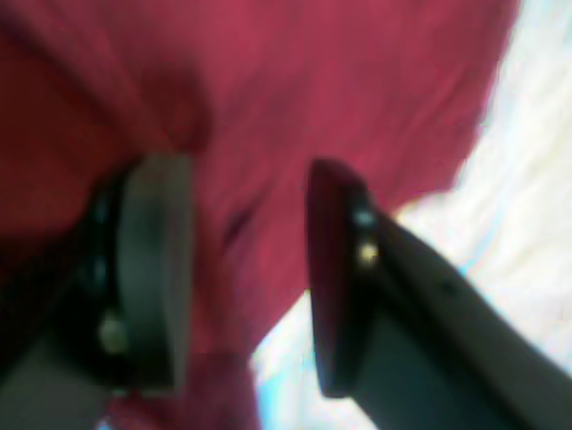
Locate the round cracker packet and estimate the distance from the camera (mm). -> No round cracker packet visible.
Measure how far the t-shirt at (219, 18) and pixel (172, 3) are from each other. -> 14 millimeters.
